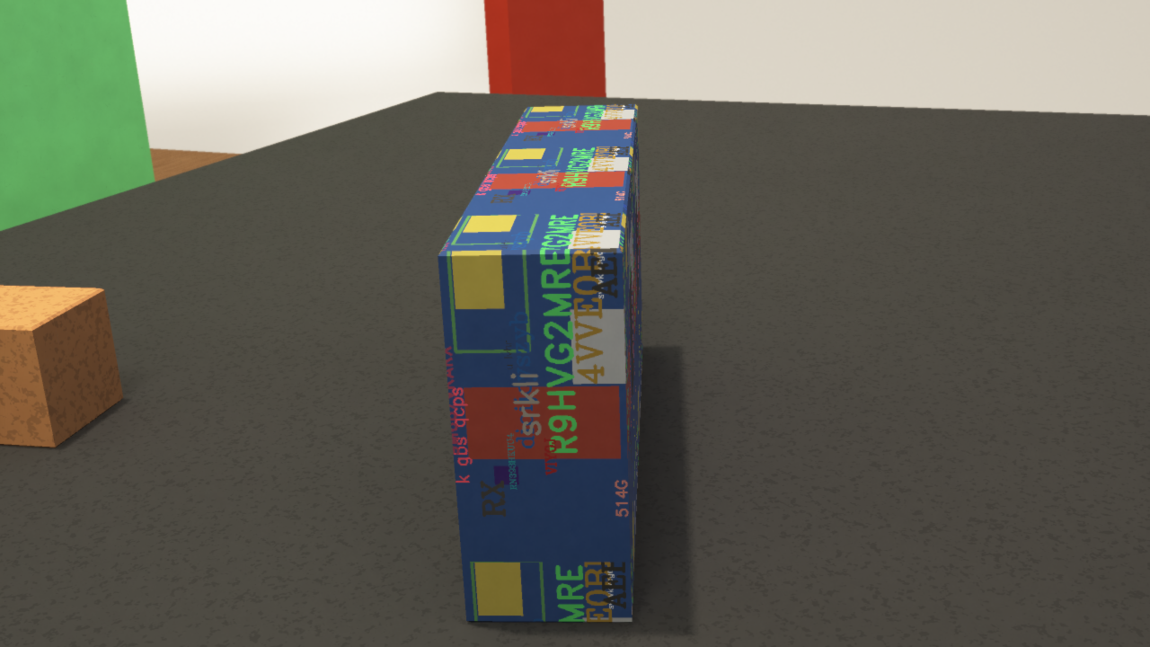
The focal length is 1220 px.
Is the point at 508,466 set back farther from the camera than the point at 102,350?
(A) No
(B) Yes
A
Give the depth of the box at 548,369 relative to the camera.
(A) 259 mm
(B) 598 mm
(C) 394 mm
A
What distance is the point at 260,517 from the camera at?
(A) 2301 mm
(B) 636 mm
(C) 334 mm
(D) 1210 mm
C
